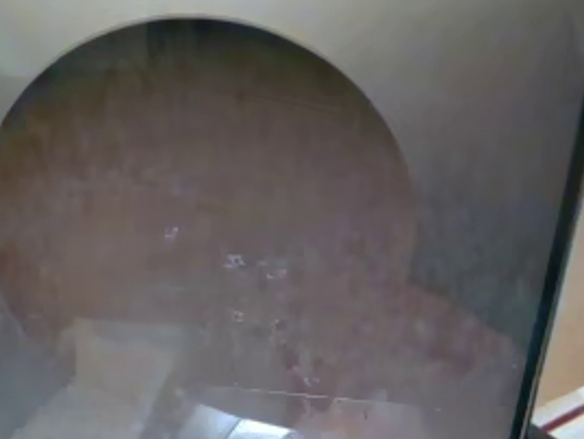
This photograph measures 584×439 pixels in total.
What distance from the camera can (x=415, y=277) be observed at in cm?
8.1

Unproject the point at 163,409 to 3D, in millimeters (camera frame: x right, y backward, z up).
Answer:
(-16, -86, -23)

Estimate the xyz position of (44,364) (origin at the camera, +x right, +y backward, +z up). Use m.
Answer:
(-0.030, -0.082, -0.017)

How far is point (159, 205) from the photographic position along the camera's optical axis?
76mm

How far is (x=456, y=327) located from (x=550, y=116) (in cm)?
2.6

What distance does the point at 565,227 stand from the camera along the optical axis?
79 mm

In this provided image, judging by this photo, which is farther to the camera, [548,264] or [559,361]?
[559,361]

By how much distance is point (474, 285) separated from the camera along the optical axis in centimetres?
8.2

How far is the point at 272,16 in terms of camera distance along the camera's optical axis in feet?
0.227

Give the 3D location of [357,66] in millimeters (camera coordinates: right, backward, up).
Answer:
(6, -72, 15)

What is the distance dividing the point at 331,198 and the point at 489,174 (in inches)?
0.65

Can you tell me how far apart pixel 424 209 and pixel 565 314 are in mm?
973

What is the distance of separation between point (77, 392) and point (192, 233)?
0.025 meters

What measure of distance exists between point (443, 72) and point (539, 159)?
0.014m

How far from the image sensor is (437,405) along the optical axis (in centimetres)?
8.8

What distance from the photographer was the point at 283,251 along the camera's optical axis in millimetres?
79

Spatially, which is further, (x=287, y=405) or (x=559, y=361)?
(x=559, y=361)

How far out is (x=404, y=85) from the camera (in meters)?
0.072

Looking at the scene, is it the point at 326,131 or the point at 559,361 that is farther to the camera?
the point at 559,361

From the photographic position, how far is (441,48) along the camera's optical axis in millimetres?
71
